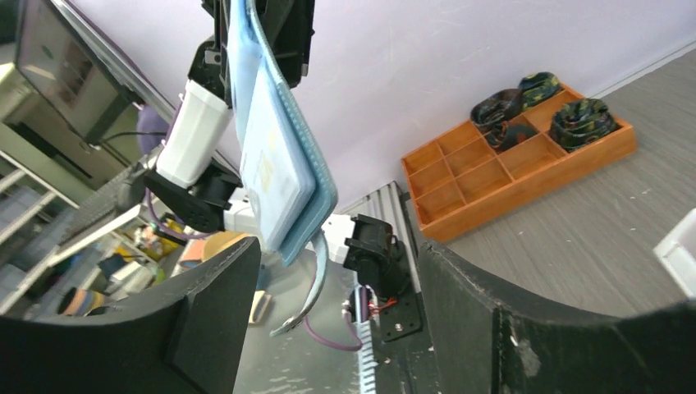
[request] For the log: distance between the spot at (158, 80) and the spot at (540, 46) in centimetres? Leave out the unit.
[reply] 76.1
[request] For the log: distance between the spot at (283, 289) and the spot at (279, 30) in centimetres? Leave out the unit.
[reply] 67.5
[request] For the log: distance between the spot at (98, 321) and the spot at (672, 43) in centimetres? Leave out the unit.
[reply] 98.1
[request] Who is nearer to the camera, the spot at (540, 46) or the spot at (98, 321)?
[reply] spot at (98, 321)
